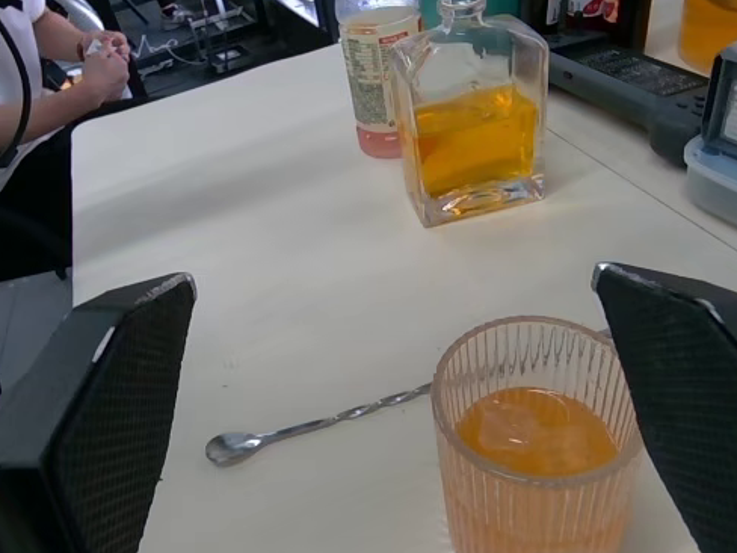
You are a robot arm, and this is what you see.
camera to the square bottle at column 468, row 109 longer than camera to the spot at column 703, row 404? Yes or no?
yes
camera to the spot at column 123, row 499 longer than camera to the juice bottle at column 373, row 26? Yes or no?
no
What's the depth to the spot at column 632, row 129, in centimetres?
47.2 cm
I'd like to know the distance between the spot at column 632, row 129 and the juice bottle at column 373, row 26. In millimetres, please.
220 mm
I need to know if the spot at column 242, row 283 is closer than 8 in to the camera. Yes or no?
no
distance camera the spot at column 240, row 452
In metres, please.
0.300 m
